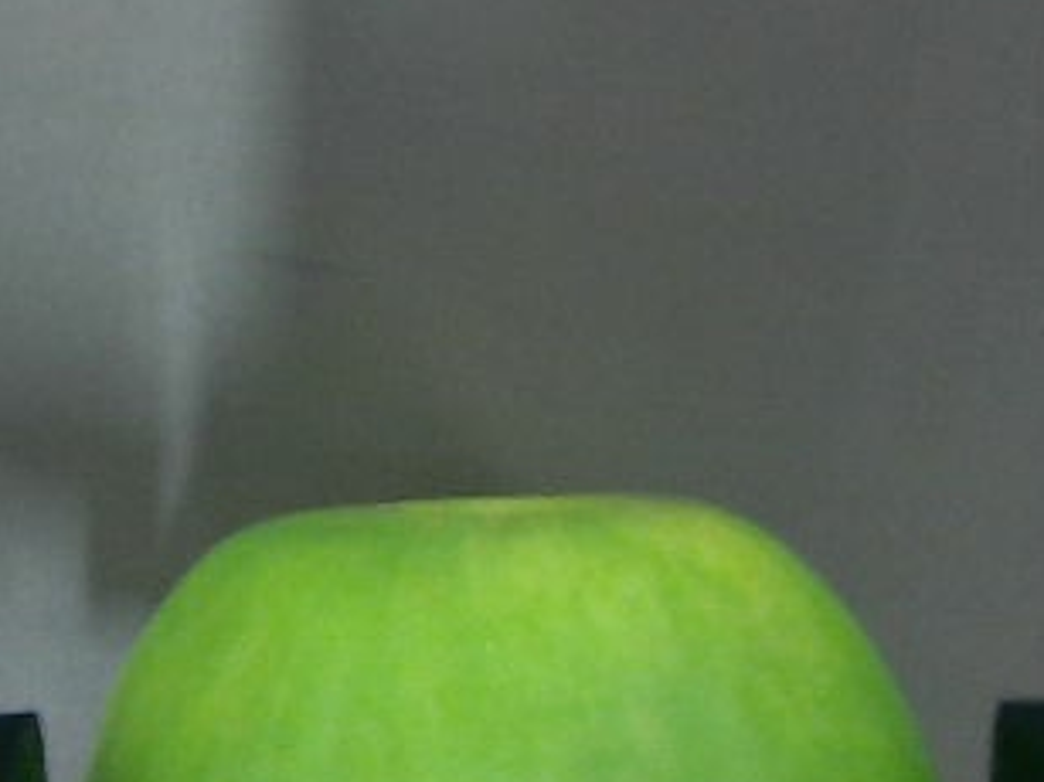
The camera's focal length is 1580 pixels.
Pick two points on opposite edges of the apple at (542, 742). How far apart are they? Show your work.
True span ≈ 7.8 cm
Opposite edges: (100, 742), (919, 742)
Apparent span = 919 - 100 = 819 px
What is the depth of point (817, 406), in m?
0.185
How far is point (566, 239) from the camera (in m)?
0.182
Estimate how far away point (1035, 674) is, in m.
0.189
